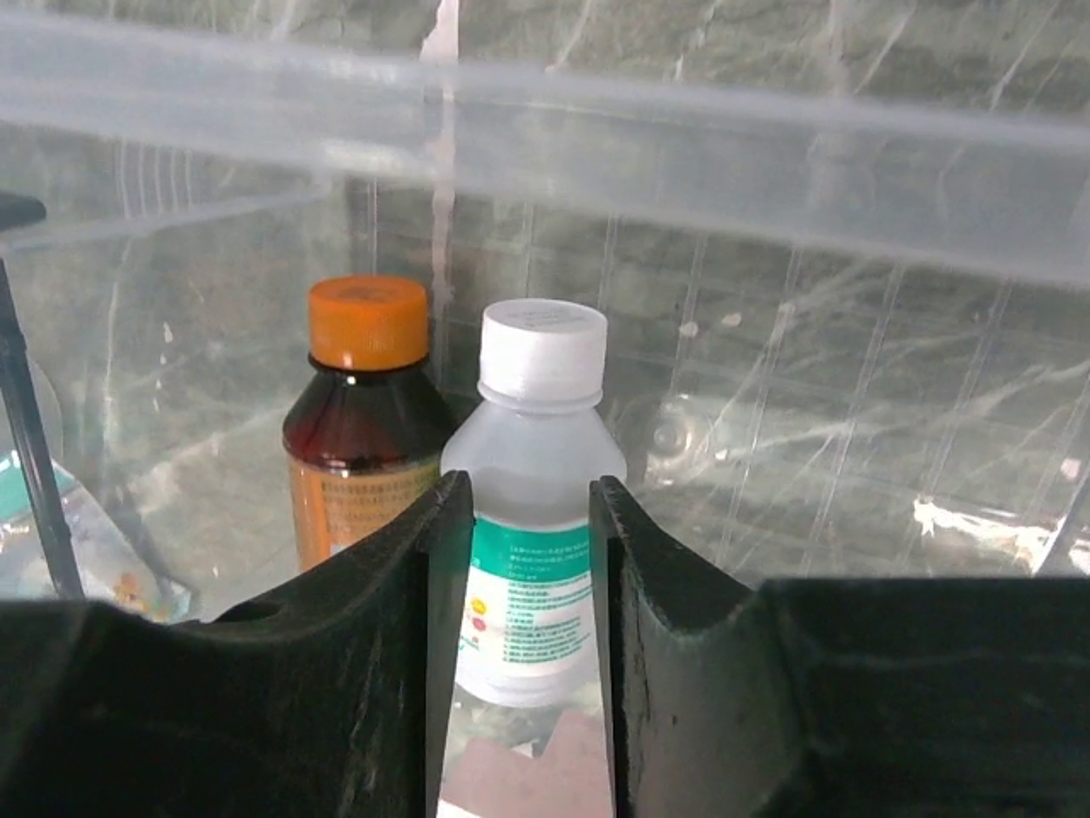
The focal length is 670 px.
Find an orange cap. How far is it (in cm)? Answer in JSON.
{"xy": [368, 319], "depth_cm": 15.5}
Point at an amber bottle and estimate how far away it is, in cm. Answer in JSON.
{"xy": [368, 426], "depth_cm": 16.2}
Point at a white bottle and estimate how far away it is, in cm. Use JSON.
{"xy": [535, 443], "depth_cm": 14.9}
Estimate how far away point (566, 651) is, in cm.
16.5
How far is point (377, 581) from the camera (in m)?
0.086
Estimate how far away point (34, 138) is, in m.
0.210
